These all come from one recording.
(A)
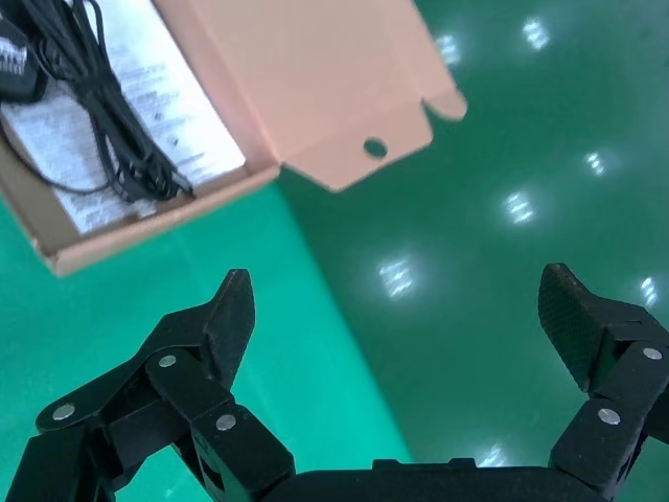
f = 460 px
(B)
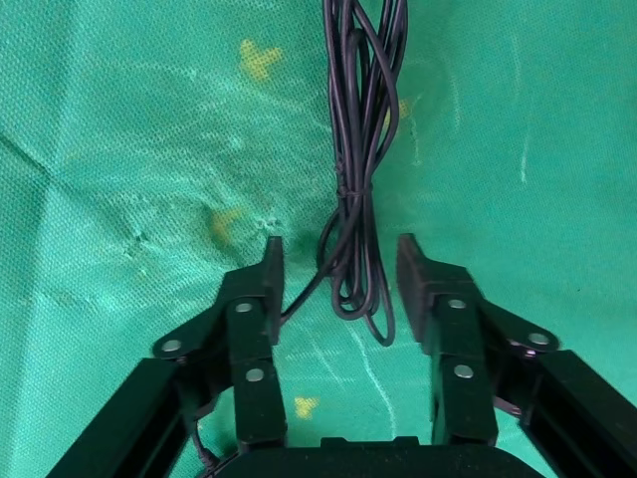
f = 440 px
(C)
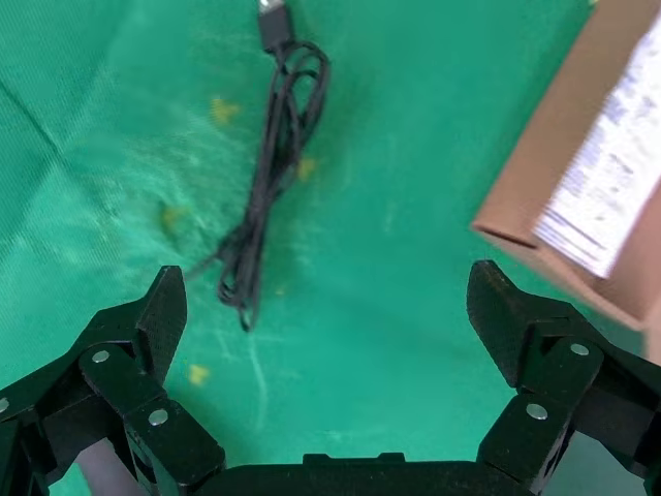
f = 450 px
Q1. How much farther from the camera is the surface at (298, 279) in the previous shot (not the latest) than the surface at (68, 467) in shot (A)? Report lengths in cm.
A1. 10.0cm

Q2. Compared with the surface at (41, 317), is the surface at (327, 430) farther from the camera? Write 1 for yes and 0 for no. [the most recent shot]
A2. 1

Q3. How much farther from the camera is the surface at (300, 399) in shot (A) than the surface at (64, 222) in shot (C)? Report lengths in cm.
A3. 19.5cm

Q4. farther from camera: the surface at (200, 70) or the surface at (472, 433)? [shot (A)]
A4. the surface at (472, 433)

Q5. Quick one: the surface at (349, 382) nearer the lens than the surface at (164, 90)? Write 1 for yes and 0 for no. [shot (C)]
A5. 0

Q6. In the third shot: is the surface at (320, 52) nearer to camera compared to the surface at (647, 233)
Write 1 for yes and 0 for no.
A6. 1

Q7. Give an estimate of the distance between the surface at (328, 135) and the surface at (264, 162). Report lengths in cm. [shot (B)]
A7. 2.6cm

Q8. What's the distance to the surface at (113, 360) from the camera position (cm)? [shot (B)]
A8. 16.8cm

